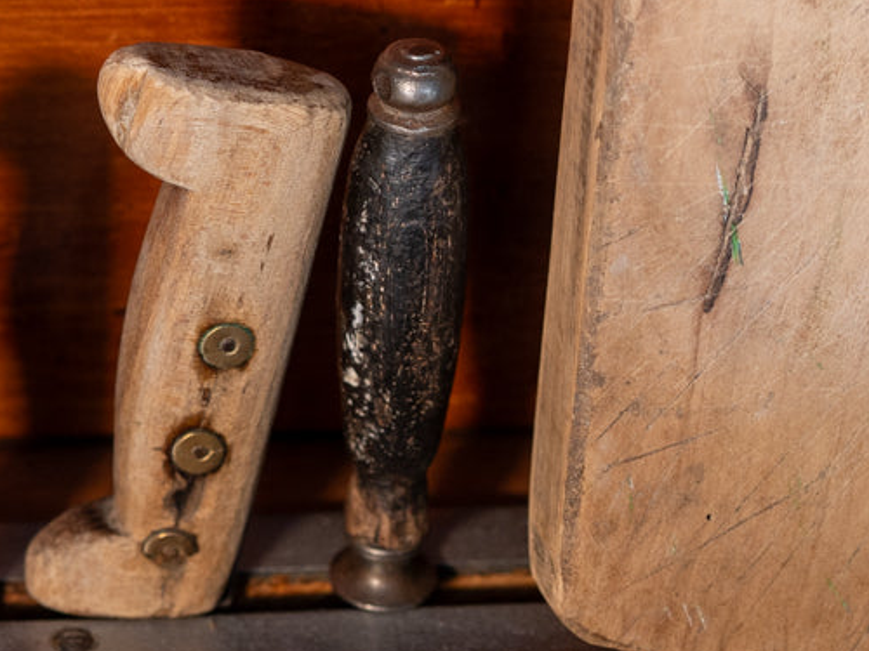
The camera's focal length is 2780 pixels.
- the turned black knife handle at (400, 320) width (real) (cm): 2.4
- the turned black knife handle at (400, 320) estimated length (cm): 11.8
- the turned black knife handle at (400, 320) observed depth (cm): 57.5
